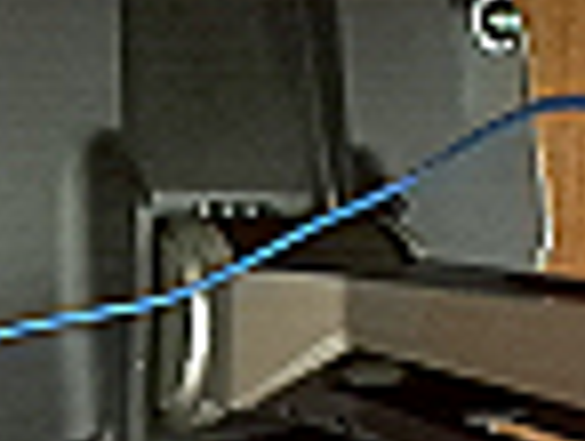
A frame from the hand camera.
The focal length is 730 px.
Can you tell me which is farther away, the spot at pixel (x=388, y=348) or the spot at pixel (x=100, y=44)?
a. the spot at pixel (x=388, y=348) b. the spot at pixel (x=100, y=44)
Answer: b. the spot at pixel (x=100, y=44)
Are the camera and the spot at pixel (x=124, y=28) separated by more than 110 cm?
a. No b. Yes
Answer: a. No
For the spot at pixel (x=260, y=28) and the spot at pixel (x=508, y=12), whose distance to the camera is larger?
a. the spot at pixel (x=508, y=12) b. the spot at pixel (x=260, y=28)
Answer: a. the spot at pixel (x=508, y=12)
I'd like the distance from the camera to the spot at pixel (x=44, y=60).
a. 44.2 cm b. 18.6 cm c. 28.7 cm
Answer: a. 44.2 cm
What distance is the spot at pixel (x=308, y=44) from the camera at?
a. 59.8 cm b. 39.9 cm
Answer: a. 59.8 cm
